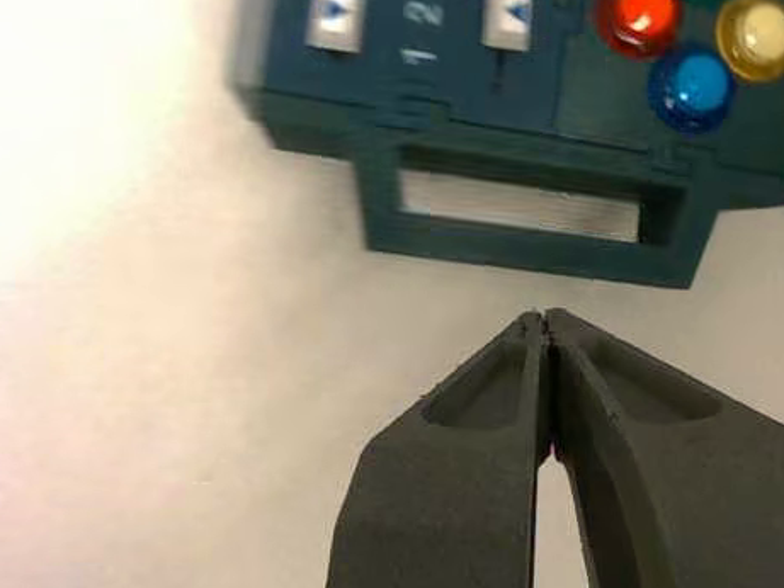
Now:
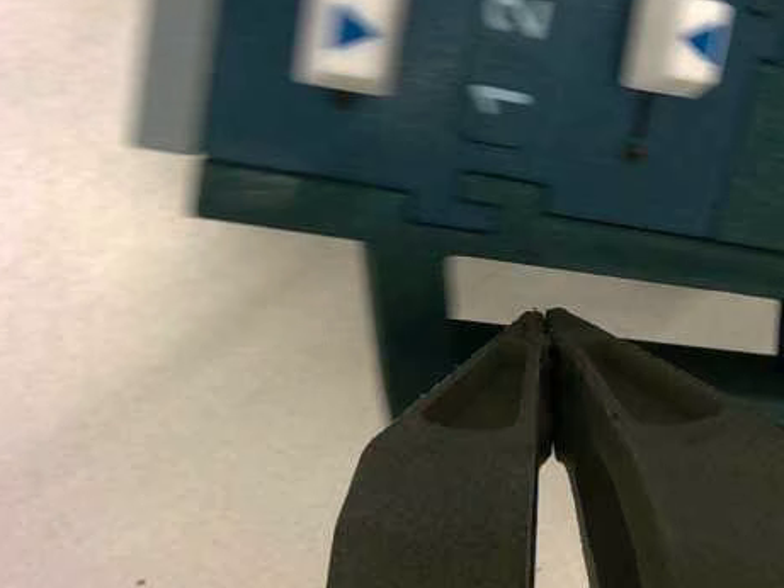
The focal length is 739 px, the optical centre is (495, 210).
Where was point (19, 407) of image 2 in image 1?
[149, 332]
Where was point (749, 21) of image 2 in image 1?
[555, 11]
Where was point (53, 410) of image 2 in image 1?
[170, 334]
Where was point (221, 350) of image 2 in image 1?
[281, 293]
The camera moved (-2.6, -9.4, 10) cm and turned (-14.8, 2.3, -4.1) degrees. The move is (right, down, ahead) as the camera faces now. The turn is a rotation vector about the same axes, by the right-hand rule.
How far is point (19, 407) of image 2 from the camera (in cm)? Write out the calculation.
In image 1: (149, 332)
Lens distortion: small
Without the rotation = (149, 332) rotated by (14.8, -2.3, 4.1) degrees = (113, 114)
Parallax in y = 114 - 407 = -293 px
Pixels from centre = 114 - 210 = -96 px
Depth = (focal length * move down - pixels from centre * move ahead) / parallax = (739 * (-9.4) - (-96) * 10) / (-293) = (-6946.6 - (-960)) / (-293) = -5986.6 / (-293) = 20.4 cm
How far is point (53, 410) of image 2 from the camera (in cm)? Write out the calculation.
In image 1: (170, 334)
Lens distortion: small
Without the rotation = (170, 334) rotated by (14.8, -2.3, 4.1) degrees = (135, 117)
Parallax in y = 117 - 410 = -293 px
Pixels from centre = 117 - 210 = -93 px
Depth = (focal length * move down - pixels from centre * move ahead) / parallax = (739 * (-9.4) - (-93) * 10) / (-293) = (-6946.6 - (-930)) / (-293) = -6016.6 / (-293) = 20.5 cm
